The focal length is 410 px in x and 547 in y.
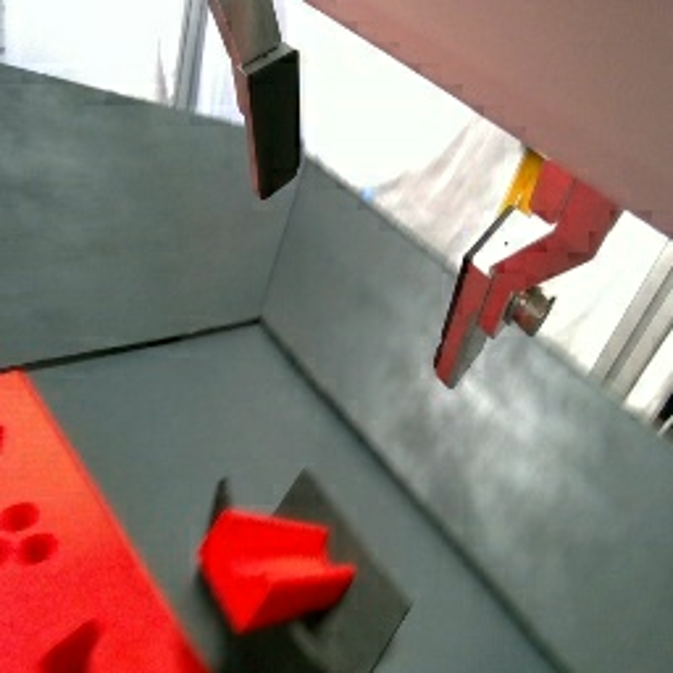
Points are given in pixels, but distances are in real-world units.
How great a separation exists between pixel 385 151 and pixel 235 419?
40.2 cm

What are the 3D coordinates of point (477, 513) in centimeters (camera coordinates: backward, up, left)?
(-41.9, -13.4, -15.2)

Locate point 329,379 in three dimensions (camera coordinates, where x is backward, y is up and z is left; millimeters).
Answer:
(-504, -37, -2)

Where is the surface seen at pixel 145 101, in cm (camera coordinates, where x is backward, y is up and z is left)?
(-46.5, 20.4, 20.8)

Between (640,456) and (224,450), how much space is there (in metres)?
0.412

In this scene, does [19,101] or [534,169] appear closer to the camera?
[19,101]

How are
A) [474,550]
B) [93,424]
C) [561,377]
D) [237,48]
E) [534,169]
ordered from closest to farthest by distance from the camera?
[237,48]
[93,424]
[474,550]
[561,377]
[534,169]

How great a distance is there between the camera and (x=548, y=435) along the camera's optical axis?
17.06 inches

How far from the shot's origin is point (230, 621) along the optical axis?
28.3 centimetres

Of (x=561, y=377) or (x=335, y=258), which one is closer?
(x=561, y=377)

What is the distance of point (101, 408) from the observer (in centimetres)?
36.9

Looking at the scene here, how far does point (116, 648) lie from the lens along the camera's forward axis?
205mm

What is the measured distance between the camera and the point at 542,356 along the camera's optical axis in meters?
0.464

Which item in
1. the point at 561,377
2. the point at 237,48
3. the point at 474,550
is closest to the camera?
the point at 237,48

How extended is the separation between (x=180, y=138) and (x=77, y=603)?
1.311ft

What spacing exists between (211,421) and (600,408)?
405 millimetres

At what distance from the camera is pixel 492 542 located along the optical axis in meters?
0.407

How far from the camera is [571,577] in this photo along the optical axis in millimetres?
385

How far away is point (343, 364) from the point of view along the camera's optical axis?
51.0cm

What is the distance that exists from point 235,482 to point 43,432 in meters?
0.154

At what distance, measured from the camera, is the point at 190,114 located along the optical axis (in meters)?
0.503

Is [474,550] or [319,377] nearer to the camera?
[474,550]

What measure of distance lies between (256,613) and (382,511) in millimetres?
246
